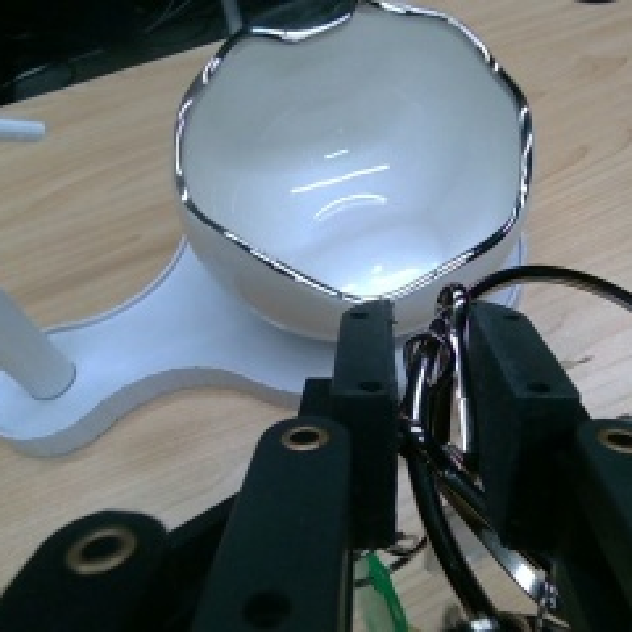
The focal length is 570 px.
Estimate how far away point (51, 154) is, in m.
0.36
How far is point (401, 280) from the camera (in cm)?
23.7
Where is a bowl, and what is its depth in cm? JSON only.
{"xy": [356, 130], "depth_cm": 26.8}
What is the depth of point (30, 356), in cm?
22.2
